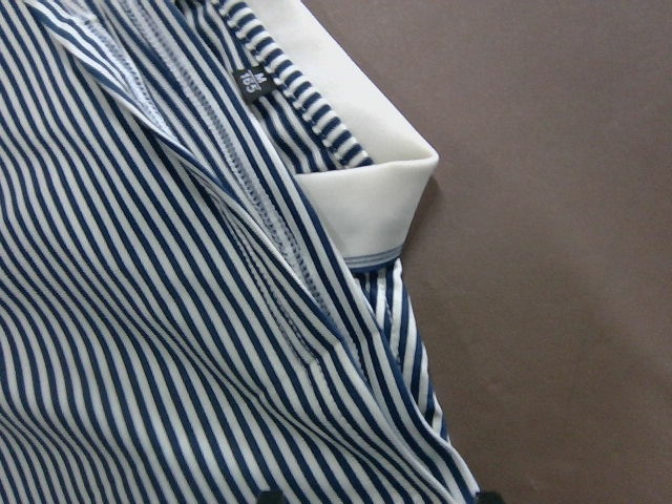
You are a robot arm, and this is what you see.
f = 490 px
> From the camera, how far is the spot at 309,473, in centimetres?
Maybe 17.9 cm.
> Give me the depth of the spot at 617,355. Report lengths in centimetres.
About 17.1 cm.
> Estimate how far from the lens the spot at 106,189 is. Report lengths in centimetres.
It's about 20.7 cm away.
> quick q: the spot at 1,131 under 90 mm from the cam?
Nope
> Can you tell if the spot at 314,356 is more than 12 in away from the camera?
Nope
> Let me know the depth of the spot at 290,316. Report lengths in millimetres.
The camera is 182 mm from the spot at 290,316.
